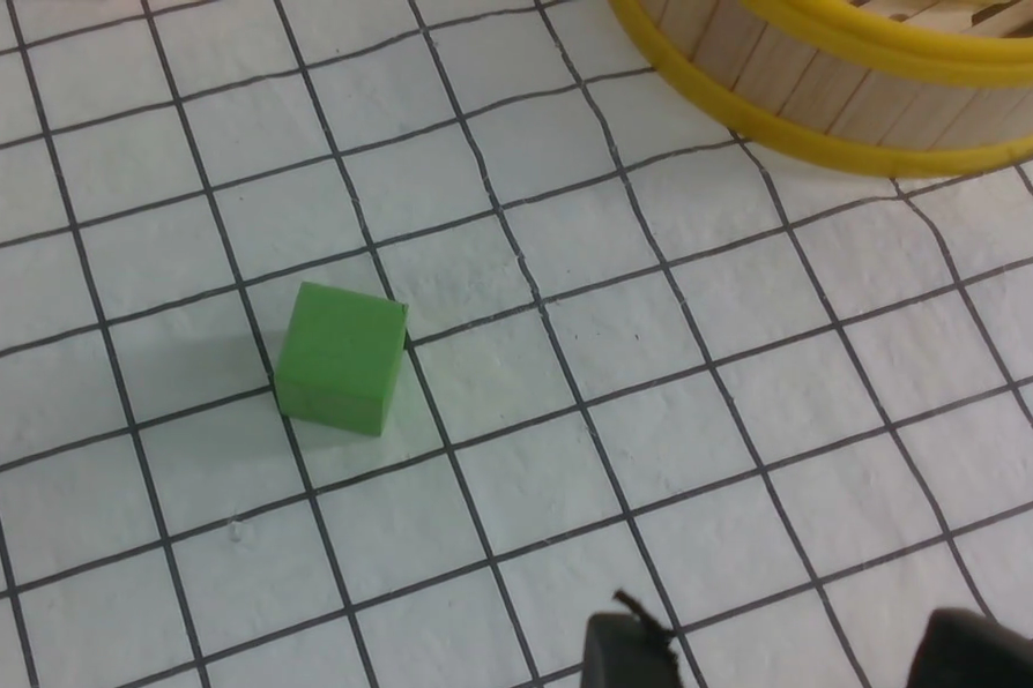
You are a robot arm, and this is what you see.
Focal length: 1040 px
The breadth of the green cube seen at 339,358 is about 3.7 centimetres.
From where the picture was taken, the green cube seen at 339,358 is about 31.6 centimetres away.
